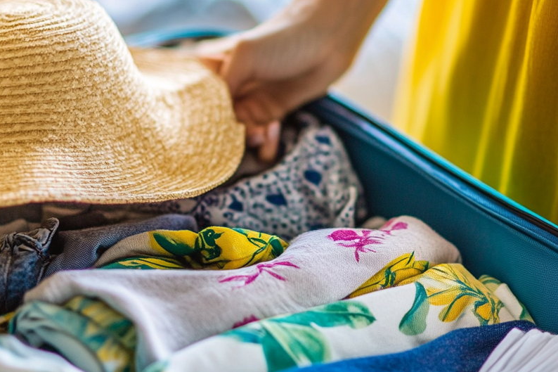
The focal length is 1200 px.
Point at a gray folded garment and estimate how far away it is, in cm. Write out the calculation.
Pixel: (104, 239)
Opposite edges: (35, 283), (192, 216)
Size in the image = sqrt((192 - 35)^2 + (283 - 216)^2) = 171 px
Actual size: about 13.1 cm
Distance from the camera = focal length * actual size / size in the image = 1200 * 13.1 / 171 = 91.9 cm
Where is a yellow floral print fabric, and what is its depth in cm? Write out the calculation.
Pixel: (193, 249)
Opposite edges: (100, 258), (287, 244)
Size in the image = sqrt((287 - 100)^2 + (258 - 244)^2) = 188 px
Actual size: about 14.5 cm
Distance from the camera = focal length * actual size / size in the image = 1200 * 14.5 / 188 = 92.6 cm
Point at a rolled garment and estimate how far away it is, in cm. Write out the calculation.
Pixel: (249, 288)
Opposite edges: (17, 330), (453, 247)
Size in the image = sqrt((453 - 17)^2 + (330 - 247)^2) = 444 px
Actual size: about 32.1 cm
Distance from the camera = focal length * actual size / size in the image = 1200 * 32.1 / 444 = 86.8 cm
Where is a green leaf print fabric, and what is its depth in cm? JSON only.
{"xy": [322, 340], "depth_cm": 83.9}
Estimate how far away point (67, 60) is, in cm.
94.2
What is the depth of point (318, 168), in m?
1.08
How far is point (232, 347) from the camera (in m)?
0.81
